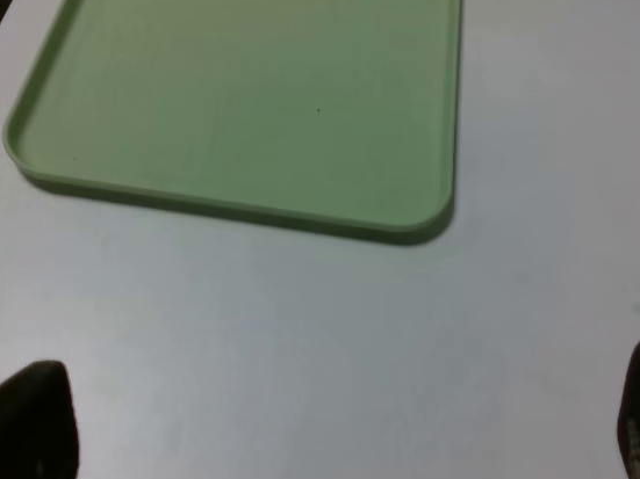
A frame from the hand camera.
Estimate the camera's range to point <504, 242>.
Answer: Roughly 398 mm from the viewpoint.
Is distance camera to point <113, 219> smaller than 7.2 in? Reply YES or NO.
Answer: NO
